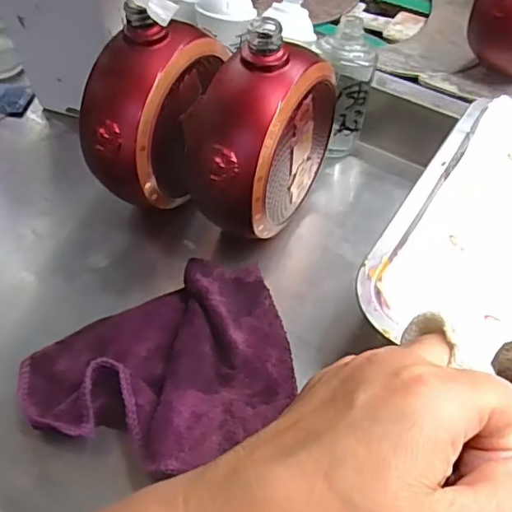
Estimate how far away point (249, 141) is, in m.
0.353
